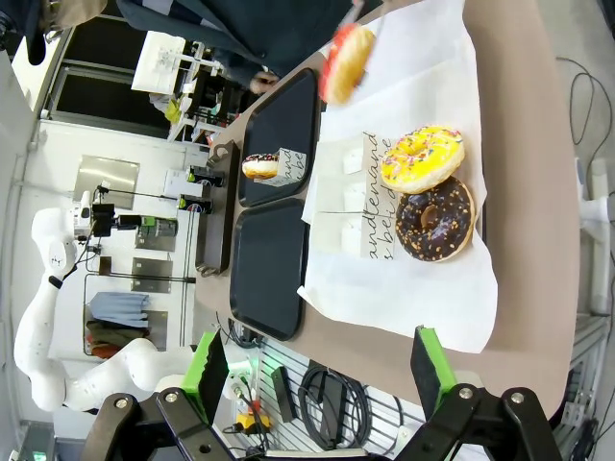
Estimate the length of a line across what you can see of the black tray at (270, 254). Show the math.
Physical size ≈ 27.1 cm
Edges: (264, 332), (272, 204)
Apparent size = √((272 − 264)² + (332 − 204)²) = 128 px
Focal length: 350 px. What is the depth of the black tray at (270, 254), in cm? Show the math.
Depth = focal length × physical size / apparent size = 350 × 27.1 / 128 = 74.1 cm
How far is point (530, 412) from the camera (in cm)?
7.5
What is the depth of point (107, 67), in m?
3.184
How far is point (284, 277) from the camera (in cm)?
65.5
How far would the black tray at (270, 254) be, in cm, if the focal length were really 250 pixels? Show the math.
Depth = focal length × physical size / apparent size = 250 × 27.1 / 128 = 52.9 cm
